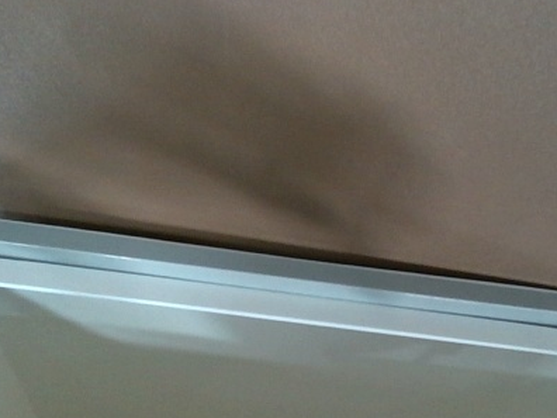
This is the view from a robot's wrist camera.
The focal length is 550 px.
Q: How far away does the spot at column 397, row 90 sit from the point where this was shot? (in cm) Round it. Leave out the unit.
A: 16
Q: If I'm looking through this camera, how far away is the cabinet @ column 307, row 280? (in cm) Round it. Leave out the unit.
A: 20
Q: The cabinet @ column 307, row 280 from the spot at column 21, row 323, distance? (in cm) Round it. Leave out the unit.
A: 11
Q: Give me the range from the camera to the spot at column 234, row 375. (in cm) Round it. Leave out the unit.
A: 22
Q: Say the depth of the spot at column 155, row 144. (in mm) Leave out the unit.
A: 189
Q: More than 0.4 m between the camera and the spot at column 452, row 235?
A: no
